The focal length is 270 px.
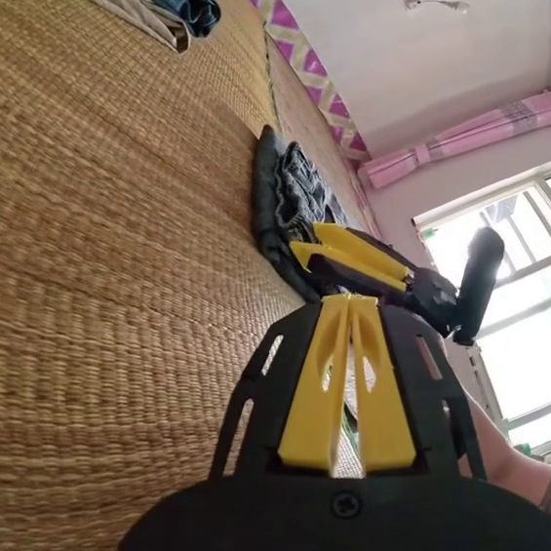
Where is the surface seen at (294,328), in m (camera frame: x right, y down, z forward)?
(0.006, 0.019, 0.100)

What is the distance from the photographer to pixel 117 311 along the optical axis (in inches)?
5.53

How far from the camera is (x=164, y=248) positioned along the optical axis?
189 millimetres

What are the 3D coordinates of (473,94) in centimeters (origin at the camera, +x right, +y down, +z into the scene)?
(142.3, -149.2, 149.8)

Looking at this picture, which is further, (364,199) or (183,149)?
(364,199)

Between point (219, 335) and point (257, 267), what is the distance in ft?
0.330

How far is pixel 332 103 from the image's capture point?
1704mm

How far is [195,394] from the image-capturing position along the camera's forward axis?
155 millimetres

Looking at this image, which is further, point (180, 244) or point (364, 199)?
point (364, 199)

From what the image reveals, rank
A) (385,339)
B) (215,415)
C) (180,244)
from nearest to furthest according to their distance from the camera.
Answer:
(385,339)
(215,415)
(180,244)

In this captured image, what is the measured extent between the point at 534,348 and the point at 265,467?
77.41 inches

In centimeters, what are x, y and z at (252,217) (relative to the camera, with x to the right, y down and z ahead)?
(-2.8, -6.4, 31.2)

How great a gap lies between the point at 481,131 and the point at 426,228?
2.987 ft

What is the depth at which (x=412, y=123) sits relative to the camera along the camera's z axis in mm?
1816

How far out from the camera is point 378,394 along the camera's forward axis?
70mm

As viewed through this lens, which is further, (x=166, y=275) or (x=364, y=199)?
(x=364, y=199)

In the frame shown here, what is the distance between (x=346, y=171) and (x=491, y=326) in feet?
4.495

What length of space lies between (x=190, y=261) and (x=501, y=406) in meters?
1.893

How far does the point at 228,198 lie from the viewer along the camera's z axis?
0.931 ft

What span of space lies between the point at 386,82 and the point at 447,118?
2.151 feet

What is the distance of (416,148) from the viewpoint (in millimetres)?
1773

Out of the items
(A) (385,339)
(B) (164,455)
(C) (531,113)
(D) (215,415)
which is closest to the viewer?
(A) (385,339)

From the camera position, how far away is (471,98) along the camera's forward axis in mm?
1533
